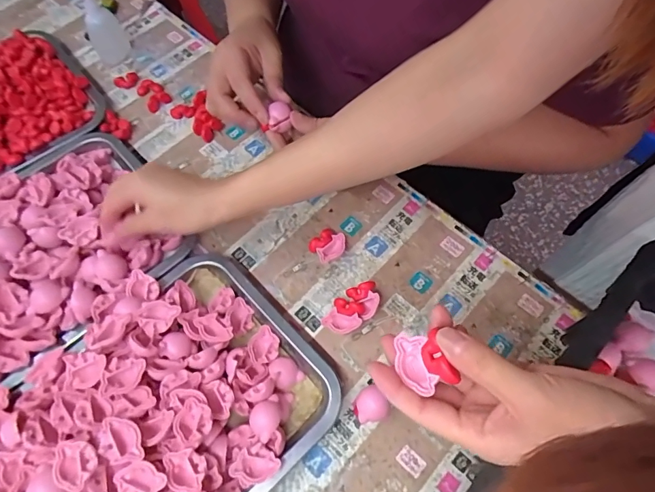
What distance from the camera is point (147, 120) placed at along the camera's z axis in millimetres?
537

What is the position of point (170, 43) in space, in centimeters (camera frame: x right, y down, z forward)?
(-22.2, -28.6, 60.2)

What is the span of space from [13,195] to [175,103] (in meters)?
0.213

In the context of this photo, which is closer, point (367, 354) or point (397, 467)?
point (397, 467)

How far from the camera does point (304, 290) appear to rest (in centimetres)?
43.4

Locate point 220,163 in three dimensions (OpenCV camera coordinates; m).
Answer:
(-0.126, -0.098, 0.506)

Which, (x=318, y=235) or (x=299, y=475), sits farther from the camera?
(x=318, y=235)

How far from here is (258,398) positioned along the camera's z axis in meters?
0.363

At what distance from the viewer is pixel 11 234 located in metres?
0.406

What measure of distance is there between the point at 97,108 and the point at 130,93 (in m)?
0.050

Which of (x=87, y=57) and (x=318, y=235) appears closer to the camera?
(x=318, y=235)

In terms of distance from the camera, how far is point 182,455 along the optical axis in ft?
1.064

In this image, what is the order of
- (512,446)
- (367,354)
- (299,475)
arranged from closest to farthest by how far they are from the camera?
1. (512,446)
2. (299,475)
3. (367,354)

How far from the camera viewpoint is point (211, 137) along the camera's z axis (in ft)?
1.687

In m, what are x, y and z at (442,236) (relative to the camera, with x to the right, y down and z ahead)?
(0.124, -0.011, 0.459)

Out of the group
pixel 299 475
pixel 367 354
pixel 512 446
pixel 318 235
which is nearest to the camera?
pixel 512 446

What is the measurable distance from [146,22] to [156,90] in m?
0.153

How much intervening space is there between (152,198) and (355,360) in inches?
9.14

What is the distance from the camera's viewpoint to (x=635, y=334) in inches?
15.27

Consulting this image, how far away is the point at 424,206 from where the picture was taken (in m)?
0.476

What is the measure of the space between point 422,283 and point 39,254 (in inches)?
14.63

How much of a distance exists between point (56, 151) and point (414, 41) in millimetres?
458

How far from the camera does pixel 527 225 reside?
1321 millimetres
